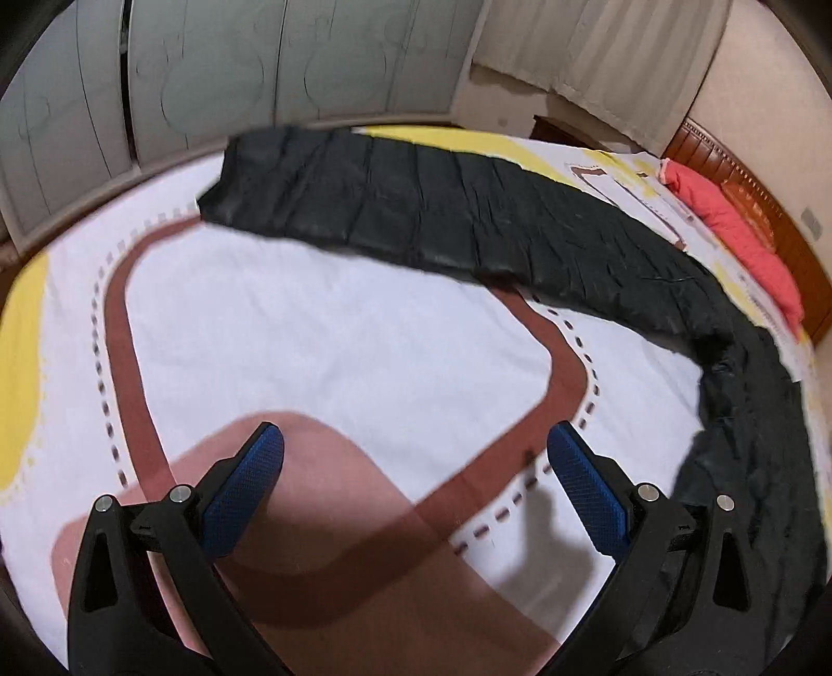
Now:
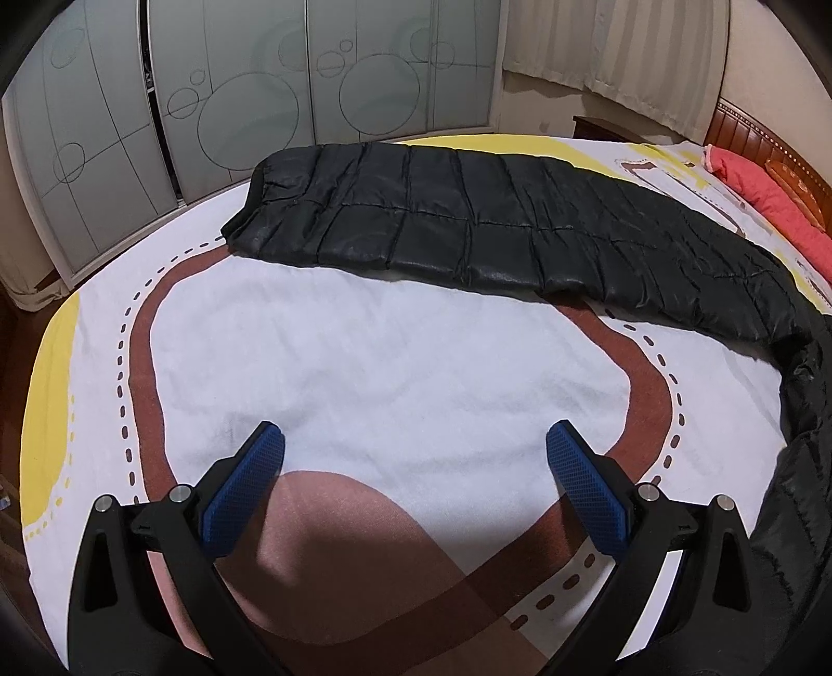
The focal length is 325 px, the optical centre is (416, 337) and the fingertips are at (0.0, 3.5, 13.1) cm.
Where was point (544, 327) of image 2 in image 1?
[478, 305]
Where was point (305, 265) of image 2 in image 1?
[273, 238]
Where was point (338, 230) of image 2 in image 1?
[304, 208]
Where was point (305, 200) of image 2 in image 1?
[276, 178]
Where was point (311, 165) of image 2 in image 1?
[281, 145]
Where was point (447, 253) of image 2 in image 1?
[398, 235]
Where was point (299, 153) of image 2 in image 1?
[270, 133]
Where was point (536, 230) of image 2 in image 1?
[478, 221]
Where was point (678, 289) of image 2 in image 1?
[601, 284]
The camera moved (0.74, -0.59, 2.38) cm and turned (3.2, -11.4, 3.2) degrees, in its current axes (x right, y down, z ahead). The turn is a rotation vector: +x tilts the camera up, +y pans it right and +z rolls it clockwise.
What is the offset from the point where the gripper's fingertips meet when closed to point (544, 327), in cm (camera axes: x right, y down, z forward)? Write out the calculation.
Match in image 1: (478, 305)
Lens distortion: small
Without the rotation = (478, 305) rotated by (-3.2, 11.4, -3.2) degrees = (547, 316)
Disparity in y = 316 - 327 = -11 px
Pixels from centre = 316 - 337 = -21 px
Depth = (focal length * move down - pixels from centre * move ahead) / disparity = (325 * (-0.59) - (-21) * 2.38) / (-11) = (-191.75 - (-49.98)) / (-11) = -141.77 / (-11) = 12.9 cm
Right of the camera ~ 5.4 cm
Down from the camera ~ -0.4 cm
Offset = (right, down, depth) - fingertips = (5.4, -0.4, 12.9) - (0.0, 3.5, 13.1) = (5.4, -3.9, -0.2) cm
Would the fingertips close on that exact spot? no
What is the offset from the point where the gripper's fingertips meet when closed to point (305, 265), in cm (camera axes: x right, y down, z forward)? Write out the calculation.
Match in image 1: (273, 238)
Lens distortion: too large to triangulate
Depth ~ 15.4 cm
Right of the camera ~ -5.6 cm
Down from the camera ~ -3.6 cm
Offset = (right, down, depth) - fingertips = (-5.6, -3.6, 15.4) - (0.0, 3.5, 13.1) = (-5.6, -7.1, 2.3) cm
Would the fingertips close on that exact spot? no
